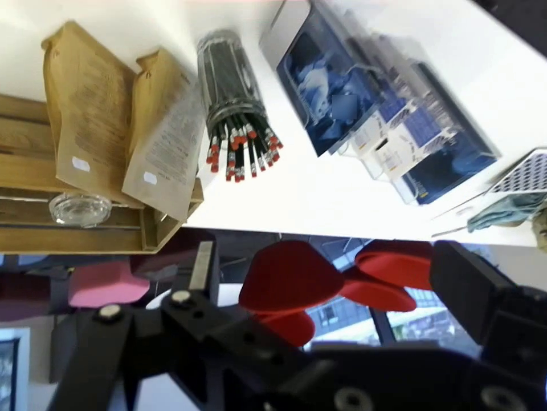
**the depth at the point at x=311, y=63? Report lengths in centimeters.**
48.2 cm from the camera.

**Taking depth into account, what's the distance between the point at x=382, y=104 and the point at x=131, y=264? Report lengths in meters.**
About 2.089 m.

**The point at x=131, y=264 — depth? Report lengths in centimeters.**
223.7 cm or so.

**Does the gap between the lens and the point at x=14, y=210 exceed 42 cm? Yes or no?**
Yes

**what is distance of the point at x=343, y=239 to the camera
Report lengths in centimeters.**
384.3 cm.

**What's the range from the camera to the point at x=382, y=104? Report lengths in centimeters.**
I'd estimate 43.2 cm.

